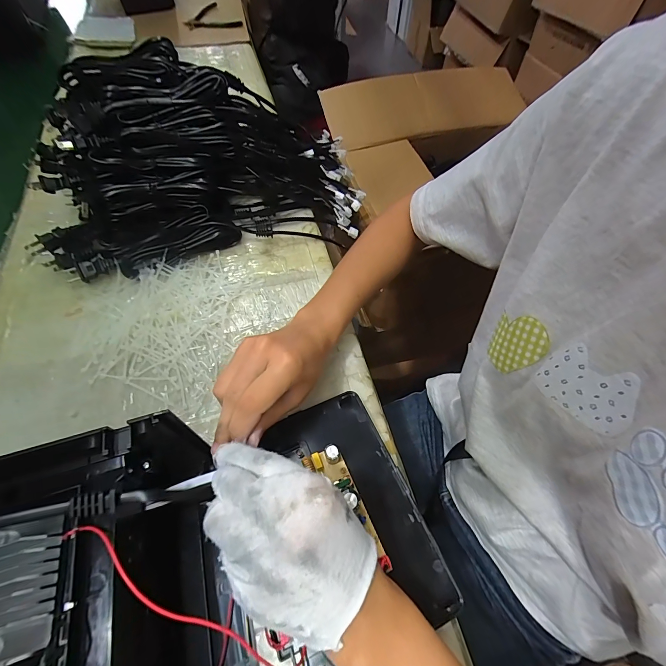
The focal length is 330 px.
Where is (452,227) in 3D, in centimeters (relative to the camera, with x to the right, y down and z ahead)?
(12.7, -11.2, 34.9)

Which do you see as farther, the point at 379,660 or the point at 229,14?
the point at 229,14

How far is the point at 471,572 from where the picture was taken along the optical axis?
1.312 feet

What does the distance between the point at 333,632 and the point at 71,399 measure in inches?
12.74

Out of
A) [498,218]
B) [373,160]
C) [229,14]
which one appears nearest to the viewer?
[498,218]

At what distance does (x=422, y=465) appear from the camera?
482mm

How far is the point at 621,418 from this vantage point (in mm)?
207

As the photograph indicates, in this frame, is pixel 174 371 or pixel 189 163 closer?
pixel 174 371

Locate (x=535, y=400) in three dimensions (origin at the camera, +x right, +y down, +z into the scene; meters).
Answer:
(0.162, 0.054, 0.263)

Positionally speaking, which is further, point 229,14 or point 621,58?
point 229,14

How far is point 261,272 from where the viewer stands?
42.8 centimetres

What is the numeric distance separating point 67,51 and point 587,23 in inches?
69.31

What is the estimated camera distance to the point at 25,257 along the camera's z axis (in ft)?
1.400

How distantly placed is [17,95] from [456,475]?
4.639 feet

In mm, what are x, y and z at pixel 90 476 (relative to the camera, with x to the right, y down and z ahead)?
(-155, 92, 210)

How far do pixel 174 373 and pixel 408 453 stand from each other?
34.1 cm

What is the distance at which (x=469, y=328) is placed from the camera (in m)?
0.844

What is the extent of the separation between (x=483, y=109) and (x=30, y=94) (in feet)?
4.121

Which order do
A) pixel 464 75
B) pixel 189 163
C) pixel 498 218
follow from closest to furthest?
pixel 498 218
pixel 189 163
pixel 464 75

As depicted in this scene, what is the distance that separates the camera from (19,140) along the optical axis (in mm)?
1042

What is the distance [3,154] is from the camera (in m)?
1.084

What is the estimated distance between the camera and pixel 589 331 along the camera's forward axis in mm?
215

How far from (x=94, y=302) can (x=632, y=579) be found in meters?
0.540
